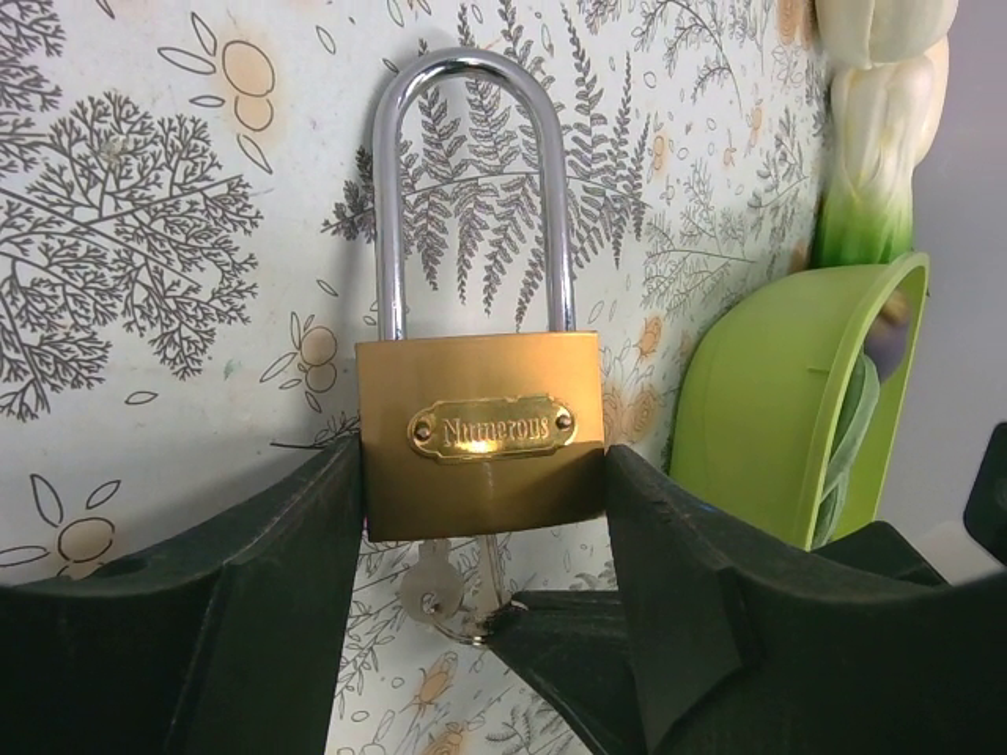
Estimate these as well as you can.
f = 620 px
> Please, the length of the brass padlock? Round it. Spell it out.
Five inches.
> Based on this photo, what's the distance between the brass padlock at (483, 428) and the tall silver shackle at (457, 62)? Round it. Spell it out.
Three inches.
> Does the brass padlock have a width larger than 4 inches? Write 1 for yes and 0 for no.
0
